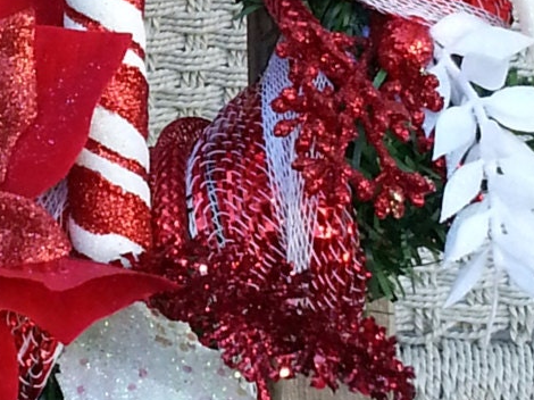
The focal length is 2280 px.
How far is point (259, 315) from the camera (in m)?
0.62
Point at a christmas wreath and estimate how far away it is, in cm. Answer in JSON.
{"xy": [10, 77], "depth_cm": 61.0}
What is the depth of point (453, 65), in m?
0.62
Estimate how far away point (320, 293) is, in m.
0.62
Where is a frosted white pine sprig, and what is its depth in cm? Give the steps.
Position in the image: (491, 159)
Opposite edges: (470, 16), (528, 296)
Size in pixels = sqrt((528 - 470)**2 + (296 - 16)**2) = 286 px
True size ~ 7.7 cm
Distance from the camera = focal length * true size / size in pixels = 2280 * 7.7 / 286 = 61.4 cm
